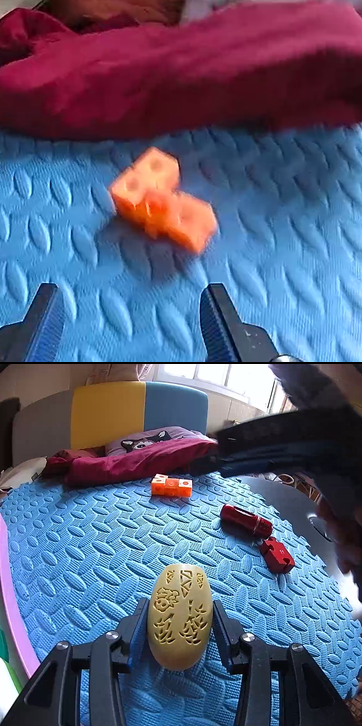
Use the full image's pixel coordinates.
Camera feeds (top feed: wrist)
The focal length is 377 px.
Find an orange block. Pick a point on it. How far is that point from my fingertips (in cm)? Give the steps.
Where the fingertips would meet: pixel (133, 295), depth ≈ 12.9 cm
Orange block: pixel (164, 206), depth ≈ 20.2 cm
Ahead = object depth - fingertip depth = 20.2 - 12.9 = 7.3 cm
Right of the fingertips ≈ 1.7 cm
Down from the fingertips ≈ -2.9 cm
Total distance = √(ahead² + right² + down²) = √(7.3² + 1.7² + (-2.9)²) = 8.0 cm
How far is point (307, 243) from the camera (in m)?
0.20
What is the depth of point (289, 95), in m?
0.21
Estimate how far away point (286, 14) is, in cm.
25.3
